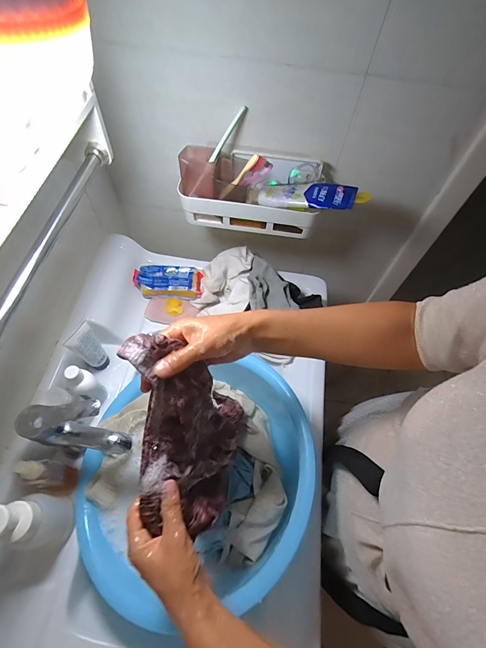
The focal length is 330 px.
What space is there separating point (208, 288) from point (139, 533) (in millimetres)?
466

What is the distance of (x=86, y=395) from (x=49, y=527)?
0.622 feet

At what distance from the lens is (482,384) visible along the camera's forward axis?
24.3cm

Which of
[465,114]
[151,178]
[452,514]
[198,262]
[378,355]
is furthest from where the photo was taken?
[198,262]

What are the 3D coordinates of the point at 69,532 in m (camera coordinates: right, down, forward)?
(-0.273, 0.328, 0.523)

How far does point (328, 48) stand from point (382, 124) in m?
0.154

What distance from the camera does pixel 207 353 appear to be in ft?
1.191

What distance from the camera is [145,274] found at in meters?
0.697

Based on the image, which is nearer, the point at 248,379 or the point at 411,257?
the point at 248,379

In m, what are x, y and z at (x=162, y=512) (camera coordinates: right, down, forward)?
(-0.083, 0.195, 0.343)

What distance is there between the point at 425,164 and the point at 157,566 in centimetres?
76.9

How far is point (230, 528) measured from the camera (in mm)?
495

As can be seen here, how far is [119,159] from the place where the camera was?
2.112 feet

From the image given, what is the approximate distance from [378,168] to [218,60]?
34.3 centimetres

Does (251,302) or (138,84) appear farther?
(251,302)

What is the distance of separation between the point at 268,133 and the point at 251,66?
0.339 ft

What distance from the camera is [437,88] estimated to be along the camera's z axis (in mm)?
499

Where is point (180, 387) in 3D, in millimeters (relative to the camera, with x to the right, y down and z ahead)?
(-70, 71, 372)

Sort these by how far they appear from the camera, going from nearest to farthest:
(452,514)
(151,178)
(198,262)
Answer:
1. (452,514)
2. (151,178)
3. (198,262)

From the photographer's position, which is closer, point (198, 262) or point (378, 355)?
point (378, 355)

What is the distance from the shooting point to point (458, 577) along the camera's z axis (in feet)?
0.681

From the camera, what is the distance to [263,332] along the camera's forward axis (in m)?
0.386

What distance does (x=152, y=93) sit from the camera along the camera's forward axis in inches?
21.17
